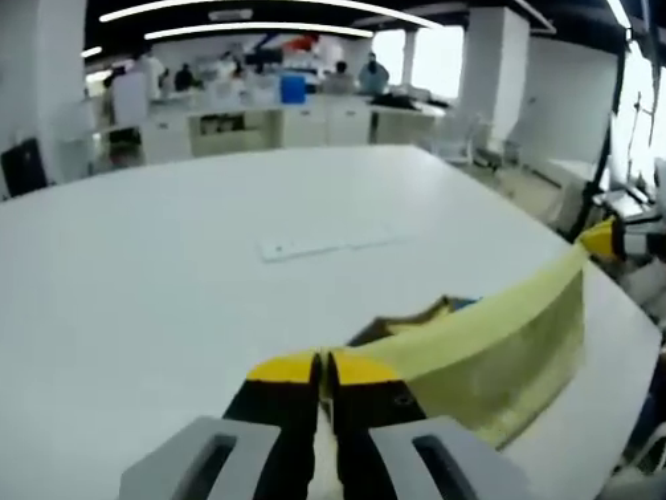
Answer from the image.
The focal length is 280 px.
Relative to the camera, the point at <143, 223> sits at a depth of 50.0 centimetres.
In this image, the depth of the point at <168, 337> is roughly 29.9 centimetres.
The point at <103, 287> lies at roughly 34.2 centimetres from the camera.
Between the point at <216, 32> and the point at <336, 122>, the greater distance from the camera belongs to the point at <216, 32>.
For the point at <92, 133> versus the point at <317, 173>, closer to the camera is the point at <317, 173>.
